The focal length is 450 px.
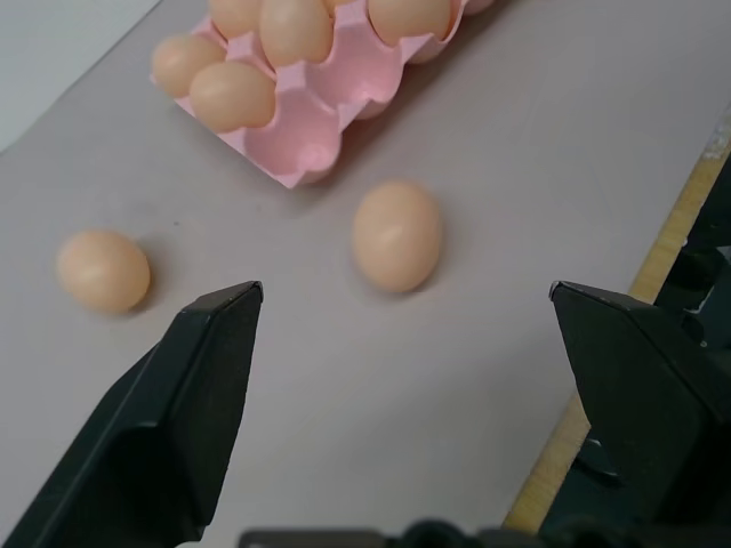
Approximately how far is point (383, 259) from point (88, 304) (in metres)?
0.145

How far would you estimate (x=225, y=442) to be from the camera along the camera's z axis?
78 millimetres

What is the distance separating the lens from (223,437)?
0.076m

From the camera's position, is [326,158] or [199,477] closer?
[199,477]

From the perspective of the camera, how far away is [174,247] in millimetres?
240

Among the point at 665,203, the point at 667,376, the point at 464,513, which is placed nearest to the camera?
the point at 667,376

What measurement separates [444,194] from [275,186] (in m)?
0.090

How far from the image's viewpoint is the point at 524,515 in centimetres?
15.5

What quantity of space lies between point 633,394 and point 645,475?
1.2 cm

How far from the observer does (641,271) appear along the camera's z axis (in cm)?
17.8

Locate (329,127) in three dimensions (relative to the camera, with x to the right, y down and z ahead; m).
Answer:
(-0.018, -0.076, 0.226)

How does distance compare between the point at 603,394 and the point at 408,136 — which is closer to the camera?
the point at 603,394

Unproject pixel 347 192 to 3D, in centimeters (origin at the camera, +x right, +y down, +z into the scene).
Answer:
(-0.9, -4.2, 22.6)

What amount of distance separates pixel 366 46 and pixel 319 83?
32 millimetres

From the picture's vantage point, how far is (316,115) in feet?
0.747

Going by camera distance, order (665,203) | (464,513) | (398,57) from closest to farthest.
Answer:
(464,513) < (665,203) < (398,57)

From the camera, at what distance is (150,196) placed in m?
0.258

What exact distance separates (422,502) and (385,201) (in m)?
0.115

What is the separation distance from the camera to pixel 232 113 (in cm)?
22.1

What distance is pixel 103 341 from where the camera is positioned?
0.745ft

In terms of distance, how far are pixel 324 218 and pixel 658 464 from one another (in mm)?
179

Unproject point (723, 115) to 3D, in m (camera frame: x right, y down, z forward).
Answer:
(0.157, -0.071, 0.194)

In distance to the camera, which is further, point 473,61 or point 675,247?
point 473,61
